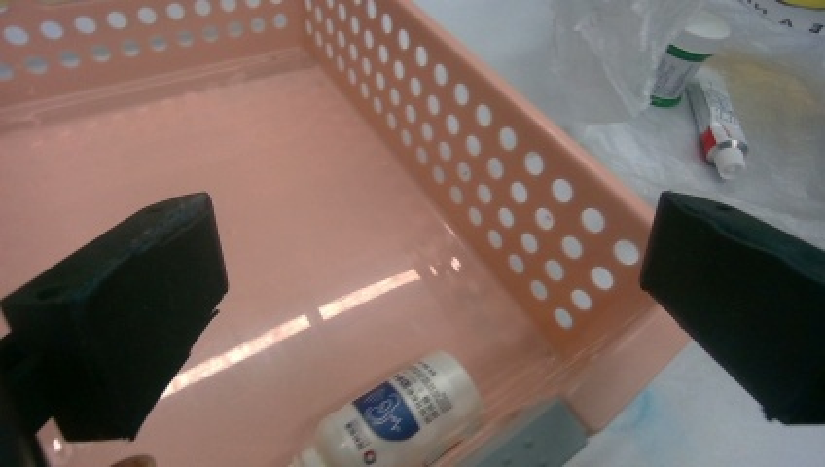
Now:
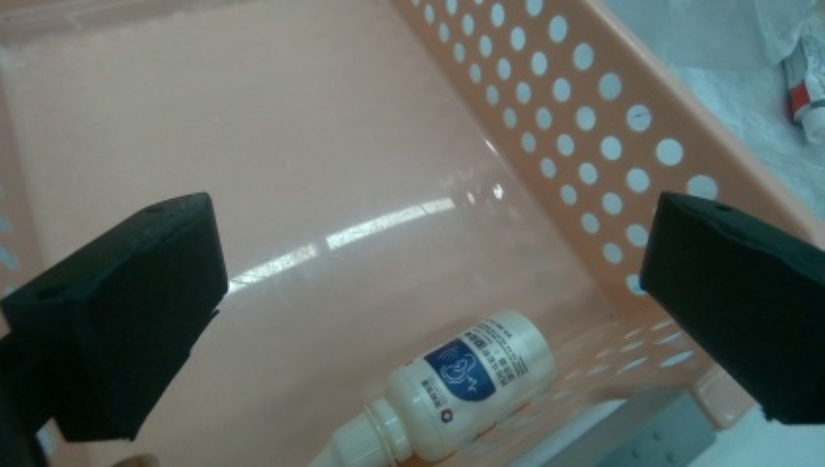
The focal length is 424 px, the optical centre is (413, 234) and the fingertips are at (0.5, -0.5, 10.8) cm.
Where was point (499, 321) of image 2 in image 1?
[426, 362]
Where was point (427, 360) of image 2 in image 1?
[354, 404]
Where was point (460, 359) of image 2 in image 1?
[384, 399]
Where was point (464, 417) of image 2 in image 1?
[387, 457]
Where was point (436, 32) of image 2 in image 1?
[385, 120]
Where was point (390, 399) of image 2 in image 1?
[318, 448]
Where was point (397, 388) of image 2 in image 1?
[325, 435]
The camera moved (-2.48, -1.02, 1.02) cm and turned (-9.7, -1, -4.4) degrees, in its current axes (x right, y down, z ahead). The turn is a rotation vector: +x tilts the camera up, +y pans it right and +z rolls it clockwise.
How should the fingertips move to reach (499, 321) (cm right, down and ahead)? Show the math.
In image 1: (426, 362)
Lens distortion: small
Corrected for the turn = (426, 362) rotated by (9.7, 1, 4.4) degrees = (426, 288)
Shift in x = 426 - 499 = -73 px
Pixels from centre = 426 - 413 = 13 px
Depth = (focal length × move right - pixels from centre × move ahead) / shift = (424 × (-2.48) - 13 × 1.02) / (-73) = (-1051.52 - 13.26) / (-73) = -1064.78 / (-73) = 14.6 cm
Right of the camera = (x - centre x) × depth / focal length = (499 - 413) × 14.6 / 424 = 3.0 cm
Down from the camera = (y - centre y) × depth / focal length = (321 - 234) × 14.6 / 424 = 3.0 cm
Offset = (right, down, depth) - fingertips = (3.0, 3.0, 14.6) - (0.5, -0.5, 10.8) = (2.5, 3.5, 3.8) cm
If I closed now, would that point be between the fingertips? no
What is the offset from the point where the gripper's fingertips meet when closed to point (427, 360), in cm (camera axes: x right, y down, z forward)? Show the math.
In image 1: (354, 404)
Lens distortion: small
Corrected for the turn = (354, 404) rotated by (9.7, 1, 4.4) degrees = (355, 321)
Shift in x = 355 - 427 = -72 px
Pixels from centre = 355 - 413 = -58 px
Depth = (focal length × move right - pixels from centre × move ahead) / shift = (424 × (-2.48) - (-58) × 1.02) / (-72) = (-1051.52 - (-59.16)) / (-72) = -992.36 / (-72) = 13.8 cm
Right of the camera = (x - centre x) × depth / focal length = (427 - 413) × 13.8 / 424 = 0.5 cm
Down from the camera = (y - centre y) × depth / focal length = (360 - 234) × 13.8 / 424 = 4.1 cm
Offset = (right, down, depth) - fingertips = (0.5, 4.1, 13.8) - (0.5, -0.5, 10.8) = (0.0, 4.6, 3.0) cm
If I closed now, would that point be between the fingertips? no
